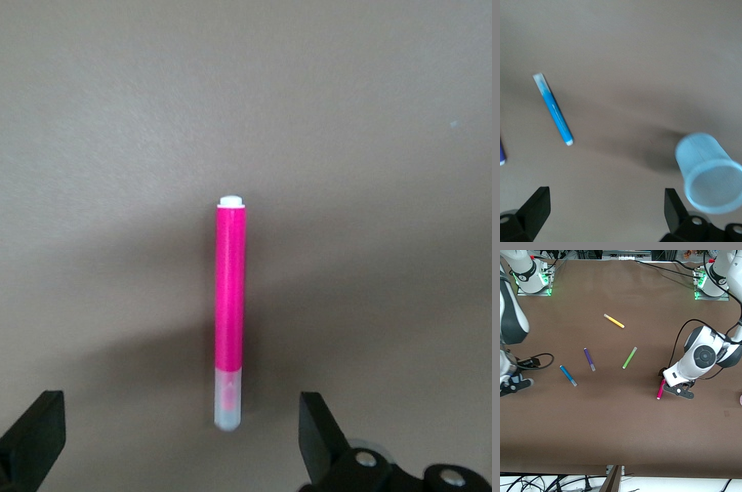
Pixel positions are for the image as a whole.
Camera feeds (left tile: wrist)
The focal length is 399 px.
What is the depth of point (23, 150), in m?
0.206
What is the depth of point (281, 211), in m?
0.222
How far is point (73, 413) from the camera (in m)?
0.229
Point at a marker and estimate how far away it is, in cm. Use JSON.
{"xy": [230, 297], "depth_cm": 21.5}
